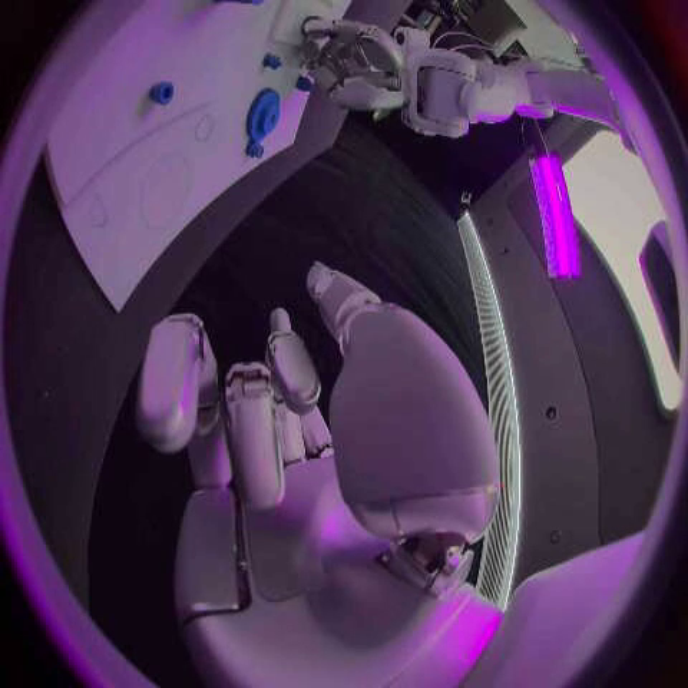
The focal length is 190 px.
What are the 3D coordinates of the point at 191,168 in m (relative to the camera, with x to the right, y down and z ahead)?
(-0.149, -0.143, 0.131)

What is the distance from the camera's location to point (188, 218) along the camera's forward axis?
16.9 centimetres

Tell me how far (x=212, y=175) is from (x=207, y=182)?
0.010m

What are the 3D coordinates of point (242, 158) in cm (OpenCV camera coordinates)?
(-13.3, -20.7, 20.3)

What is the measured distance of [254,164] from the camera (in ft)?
0.780

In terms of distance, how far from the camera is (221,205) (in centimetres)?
23.2

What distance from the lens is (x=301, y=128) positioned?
0.307 meters

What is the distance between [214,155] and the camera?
0.151 meters

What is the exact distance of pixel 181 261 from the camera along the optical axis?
0.661ft

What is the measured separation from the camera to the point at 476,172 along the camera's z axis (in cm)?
194.1

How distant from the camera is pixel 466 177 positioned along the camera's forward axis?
6.687 feet

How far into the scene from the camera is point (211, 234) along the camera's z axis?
0.247m

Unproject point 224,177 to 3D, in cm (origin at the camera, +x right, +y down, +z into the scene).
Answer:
(-14.9, -17.5, 19.2)
